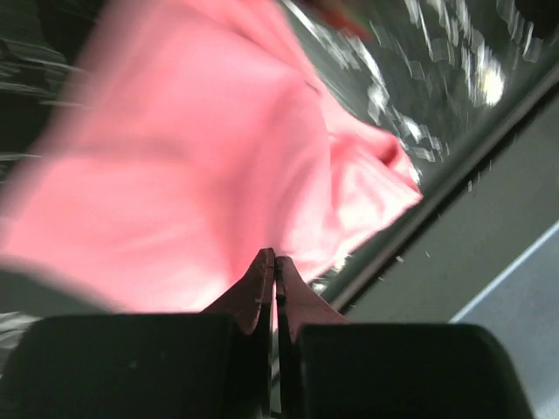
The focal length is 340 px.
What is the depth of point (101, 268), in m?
0.222
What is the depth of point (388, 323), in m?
0.033
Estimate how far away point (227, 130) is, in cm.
21.1
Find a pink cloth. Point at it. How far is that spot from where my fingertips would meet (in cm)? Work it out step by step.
Where the fingertips would meet: at (276, 257), depth ≈ 14.9 cm
Pink cloth: at (208, 152), depth ≈ 21.7 cm
Forward = object depth - fingertip depth = 21.7 - 14.9 = 6.8 cm
Right of the fingertips ≈ -4.4 cm
Down from the fingertips ≈ -5.8 cm
Total distance = sqrt(forward^2 + right^2 + down^2) = sqrt(6.8^2 + (-4.4)^2 + (-5.8)^2) = 10.0 cm
